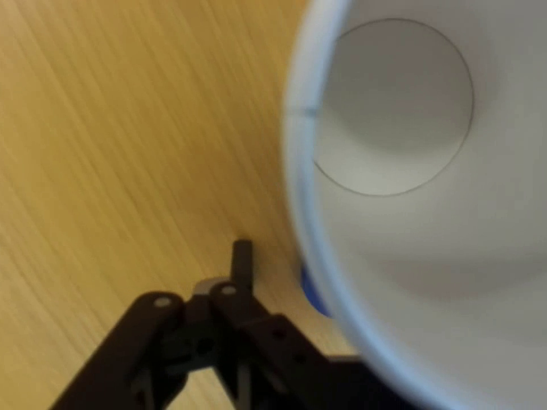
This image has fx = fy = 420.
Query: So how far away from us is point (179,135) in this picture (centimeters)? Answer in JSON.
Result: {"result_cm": 14.9}
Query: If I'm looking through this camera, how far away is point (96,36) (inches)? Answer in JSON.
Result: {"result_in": 5.5}
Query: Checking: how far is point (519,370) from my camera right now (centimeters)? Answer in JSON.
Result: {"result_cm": 8.5}
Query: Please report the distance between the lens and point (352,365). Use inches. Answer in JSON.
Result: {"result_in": 3.7}
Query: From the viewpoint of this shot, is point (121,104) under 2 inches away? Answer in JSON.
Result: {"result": false}
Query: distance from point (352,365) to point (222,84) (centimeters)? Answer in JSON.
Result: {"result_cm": 10.0}
